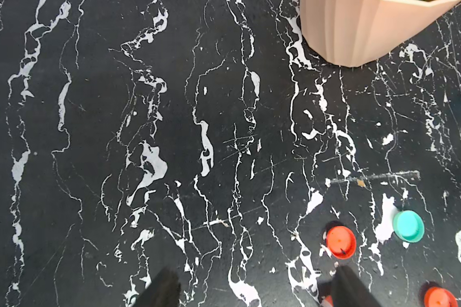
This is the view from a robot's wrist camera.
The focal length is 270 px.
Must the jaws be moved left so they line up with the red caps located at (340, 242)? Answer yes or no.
No.
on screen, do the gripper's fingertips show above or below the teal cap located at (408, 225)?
Below.
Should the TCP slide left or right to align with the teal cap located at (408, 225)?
Right.
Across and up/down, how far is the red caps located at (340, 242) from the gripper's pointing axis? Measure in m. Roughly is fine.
0.08 m right, then 0.11 m down.
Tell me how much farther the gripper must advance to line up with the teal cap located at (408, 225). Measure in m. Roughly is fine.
0.13 m.
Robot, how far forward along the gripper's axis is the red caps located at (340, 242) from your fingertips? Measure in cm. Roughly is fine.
12 cm.
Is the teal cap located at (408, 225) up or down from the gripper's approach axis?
Down.
